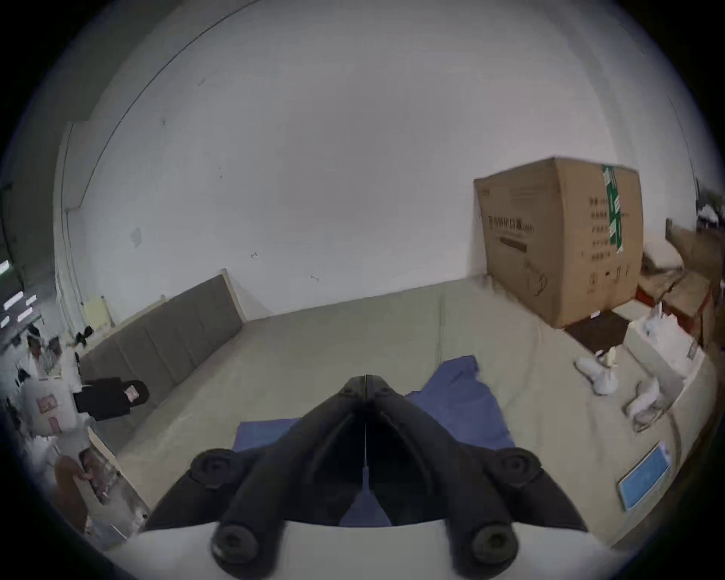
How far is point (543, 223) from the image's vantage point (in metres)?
0.46

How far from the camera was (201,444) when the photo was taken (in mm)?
374

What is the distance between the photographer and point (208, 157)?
3.146 ft

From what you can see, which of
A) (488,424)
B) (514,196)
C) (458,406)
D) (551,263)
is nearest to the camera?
(488,424)

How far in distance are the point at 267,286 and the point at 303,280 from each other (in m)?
0.24

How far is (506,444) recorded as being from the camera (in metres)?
0.26

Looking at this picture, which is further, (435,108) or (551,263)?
(435,108)

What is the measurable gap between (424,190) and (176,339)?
139.1cm

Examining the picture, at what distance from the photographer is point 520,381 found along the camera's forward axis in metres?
0.37

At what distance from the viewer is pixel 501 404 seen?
0.34 m

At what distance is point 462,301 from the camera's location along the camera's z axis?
2.677 ft

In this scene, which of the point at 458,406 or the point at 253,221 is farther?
the point at 253,221

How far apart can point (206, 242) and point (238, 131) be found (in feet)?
2.43

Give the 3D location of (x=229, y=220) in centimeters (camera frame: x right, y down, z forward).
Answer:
(-80.7, -42.4, 109.3)

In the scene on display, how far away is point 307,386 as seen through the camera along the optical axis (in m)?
0.57

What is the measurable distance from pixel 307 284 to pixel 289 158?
701 millimetres

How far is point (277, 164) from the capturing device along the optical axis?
961 millimetres

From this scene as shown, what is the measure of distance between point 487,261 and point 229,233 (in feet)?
4.89

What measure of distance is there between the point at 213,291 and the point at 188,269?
0.49 metres

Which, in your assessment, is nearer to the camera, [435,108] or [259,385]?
[259,385]

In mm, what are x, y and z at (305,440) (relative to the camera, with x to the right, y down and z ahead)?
(-19, 50, 59)

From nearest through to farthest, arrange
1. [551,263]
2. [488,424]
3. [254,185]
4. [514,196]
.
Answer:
[488,424] → [551,263] → [514,196] → [254,185]

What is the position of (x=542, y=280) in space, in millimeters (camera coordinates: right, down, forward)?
(575, -32, 529)
